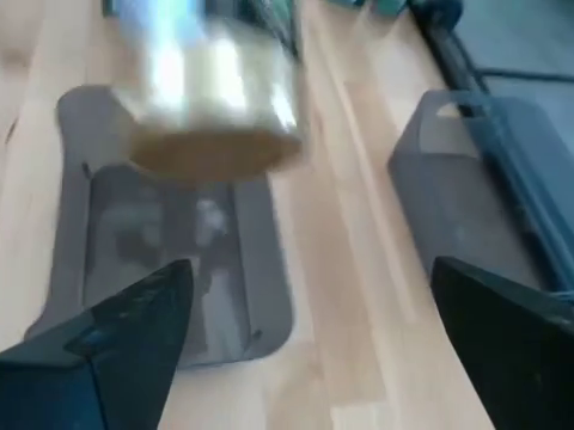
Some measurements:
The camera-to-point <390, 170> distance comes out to 15.8 in.
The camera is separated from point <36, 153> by 12.4 in.
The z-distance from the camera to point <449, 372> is 12.4 in.
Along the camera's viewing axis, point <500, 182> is 16.7 in out.
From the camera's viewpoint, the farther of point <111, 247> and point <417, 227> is point <417, 227>.
